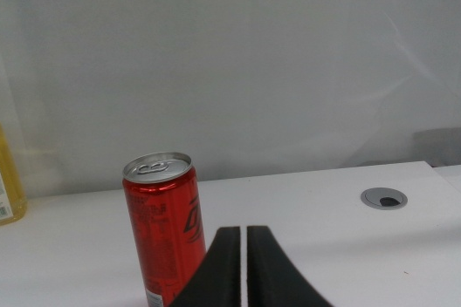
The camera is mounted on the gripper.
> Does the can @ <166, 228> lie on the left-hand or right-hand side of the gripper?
Left
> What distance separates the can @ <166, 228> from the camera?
0.292 meters
